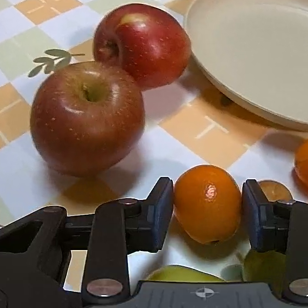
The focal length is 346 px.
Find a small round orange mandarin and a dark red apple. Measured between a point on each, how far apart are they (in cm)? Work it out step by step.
Small round orange mandarin: at (208, 203), depth ≈ 15.2 cm
Dark red apple: at (88, 116), depth ≈ 16.5 cm
Difference across the image ≈ 7.1 cm
Depth difference = 16.5 - 15.2 = 1.3 cm
Total distance = sqrt(difference across the image^2 + depth difference^2) = sqrt(7.1^2 + 1.3^2) = 7.2 cm
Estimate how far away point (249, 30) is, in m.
0.309
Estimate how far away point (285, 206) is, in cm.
11.2
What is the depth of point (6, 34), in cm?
27.9
